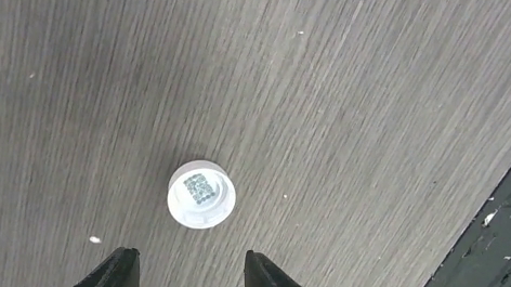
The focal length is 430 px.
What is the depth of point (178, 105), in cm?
18.3
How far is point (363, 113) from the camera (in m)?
0.194
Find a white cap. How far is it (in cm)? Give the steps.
Location: (200, 186)
Opposite edges: (168, 194), (235, 194)
Span in pixels = 235 - 168 = 67 px
Real span ~ 3.0 cm
Depth = focal length * real span / span in pixels = 430 * 3.0 / 67 = 19.3 cm
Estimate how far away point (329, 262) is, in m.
0.234
